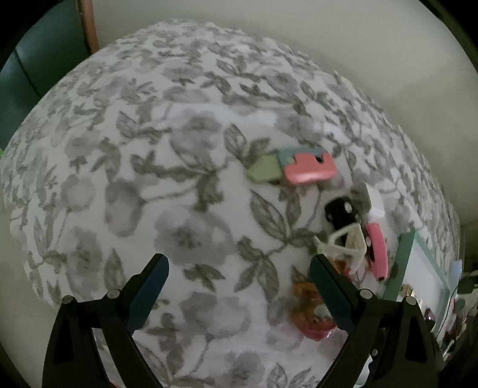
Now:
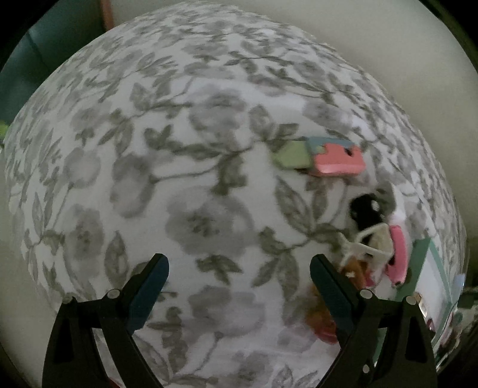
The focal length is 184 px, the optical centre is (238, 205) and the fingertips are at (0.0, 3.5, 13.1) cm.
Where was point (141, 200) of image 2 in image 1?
[132, 220]
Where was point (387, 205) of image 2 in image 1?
[363, 205]
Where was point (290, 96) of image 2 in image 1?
[262, 112]
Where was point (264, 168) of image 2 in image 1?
[239, 183]
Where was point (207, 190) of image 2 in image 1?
[189, 208]
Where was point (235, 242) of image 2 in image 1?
[216, 252]
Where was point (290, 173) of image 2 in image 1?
[263, 185]
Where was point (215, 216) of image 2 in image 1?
[197, 230]
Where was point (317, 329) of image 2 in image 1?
[302, 327]
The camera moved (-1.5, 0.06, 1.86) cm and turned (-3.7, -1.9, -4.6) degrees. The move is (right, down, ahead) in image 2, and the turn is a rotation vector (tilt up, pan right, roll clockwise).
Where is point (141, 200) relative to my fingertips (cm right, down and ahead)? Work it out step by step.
Same point in image 1: (132, 220)
Lens distortion: too large to triangulate
Depth by eye ≈ 14.4 cm
Right of the camera ≈ -8.4 cm
Down from the camera ≈ -0.4 cm
From the fingertips = (right, down, depth) - fingertips = (-8.4, -0.4, 14.4) - (0.0, 3.5, 13.1) = (-8.4, -3.9, 1.3) cm
Between the fingers? no
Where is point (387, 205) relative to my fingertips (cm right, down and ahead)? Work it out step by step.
Same point in image 1: (363, 205)
Lens distortion: too large to triangulate
Depth by eye ≈ 14.9 cm
Right of the camera ≈ 16.1 cm
Down from the camera ≈ 0.1 cm
From the fingertips = (right, down, depth) - fingertips = (16.1, 0.1, 14.9) - (0.0, 3.5, 13.1) = (16.1, -3.4, 1.8) cm
Between the fingers? no
